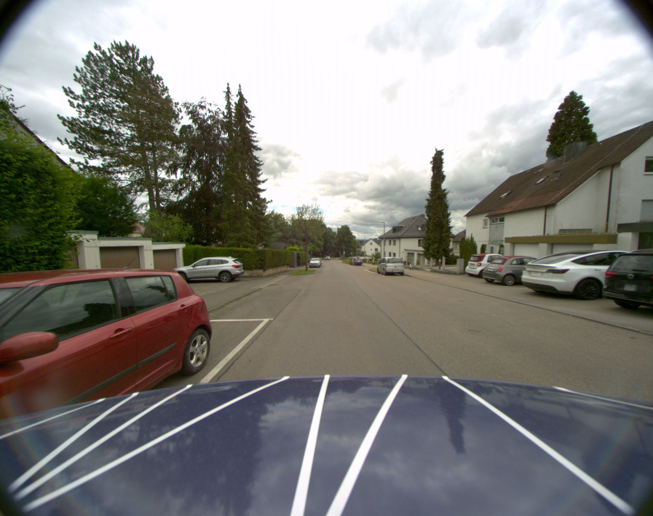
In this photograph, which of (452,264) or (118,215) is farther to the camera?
(452,264)

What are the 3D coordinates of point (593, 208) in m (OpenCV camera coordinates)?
(18.21, -3.54, 15.71)

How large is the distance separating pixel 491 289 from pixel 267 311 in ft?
34.9

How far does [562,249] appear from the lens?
12.6m

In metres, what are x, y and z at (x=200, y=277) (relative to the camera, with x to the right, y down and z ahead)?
(-7.89, 1.06, 14.25)

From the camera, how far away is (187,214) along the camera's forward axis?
80.1 ft

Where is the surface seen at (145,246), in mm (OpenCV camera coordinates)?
(-10413, -819, 13119)

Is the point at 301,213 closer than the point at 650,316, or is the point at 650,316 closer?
the point at 650,316

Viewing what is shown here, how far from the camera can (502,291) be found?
34.9ft

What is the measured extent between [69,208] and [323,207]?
2204cm

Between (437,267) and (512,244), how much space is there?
804 cm

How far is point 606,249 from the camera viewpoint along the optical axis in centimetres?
1022

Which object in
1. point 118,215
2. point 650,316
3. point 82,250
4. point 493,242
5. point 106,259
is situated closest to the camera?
point 82,250

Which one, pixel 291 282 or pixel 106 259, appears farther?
pixel 291 282

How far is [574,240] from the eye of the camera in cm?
1163

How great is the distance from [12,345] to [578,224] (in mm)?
24742

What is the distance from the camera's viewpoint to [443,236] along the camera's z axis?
2442 cm

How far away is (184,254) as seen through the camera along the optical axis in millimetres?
16369

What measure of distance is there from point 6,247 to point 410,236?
47.2 metres

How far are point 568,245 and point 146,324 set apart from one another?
17557 millimetres

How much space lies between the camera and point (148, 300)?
3010 millimetres

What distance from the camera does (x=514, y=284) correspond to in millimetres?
11536

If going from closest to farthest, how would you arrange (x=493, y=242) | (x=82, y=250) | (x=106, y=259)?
(x=82, y=250) < (x=106, y=259) < (x=493, y=242)
